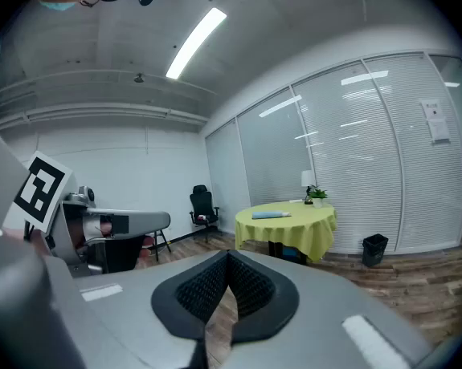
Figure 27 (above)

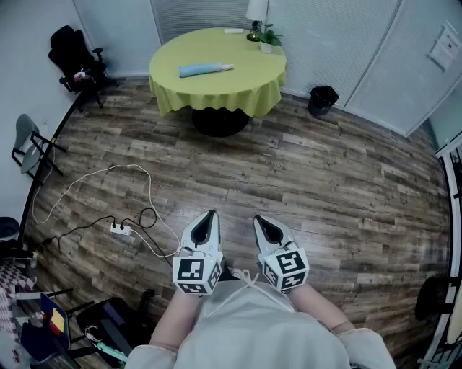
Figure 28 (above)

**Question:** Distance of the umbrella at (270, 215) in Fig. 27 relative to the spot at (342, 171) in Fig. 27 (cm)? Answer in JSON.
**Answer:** {"estimate_cm": 105}

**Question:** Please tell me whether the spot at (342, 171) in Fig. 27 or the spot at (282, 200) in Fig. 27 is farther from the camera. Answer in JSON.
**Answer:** {"estimate": "spot at (282, 200) in Fig. 27"}

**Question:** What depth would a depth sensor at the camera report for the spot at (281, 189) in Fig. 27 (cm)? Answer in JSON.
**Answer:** {"estimate_cm": 171}

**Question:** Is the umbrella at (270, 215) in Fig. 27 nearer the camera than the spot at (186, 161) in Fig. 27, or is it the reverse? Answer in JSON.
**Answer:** {"estimate": "umbrella at (270, 215) in Fig. 27"}

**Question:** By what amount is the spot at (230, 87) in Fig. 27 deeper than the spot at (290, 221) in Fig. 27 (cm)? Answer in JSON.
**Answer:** {"estimate_cm": 133}

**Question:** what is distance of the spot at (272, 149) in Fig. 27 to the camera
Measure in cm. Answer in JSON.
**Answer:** {"estimate_cm": 175}

